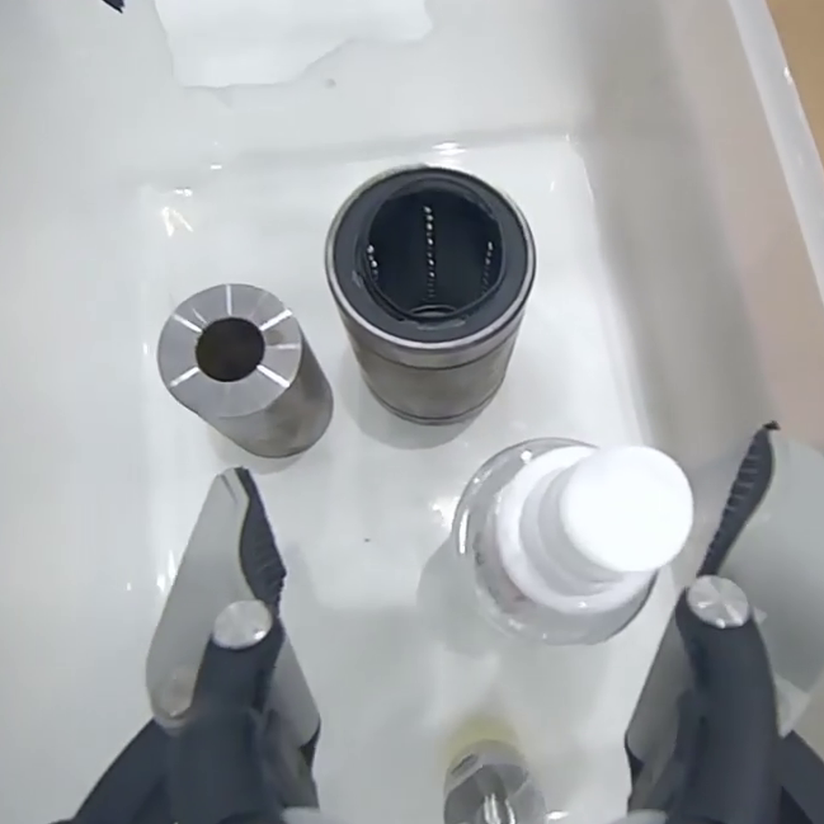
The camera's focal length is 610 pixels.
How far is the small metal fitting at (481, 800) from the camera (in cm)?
14.6
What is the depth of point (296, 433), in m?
0.19
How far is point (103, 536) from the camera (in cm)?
18.8
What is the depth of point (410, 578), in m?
0.20
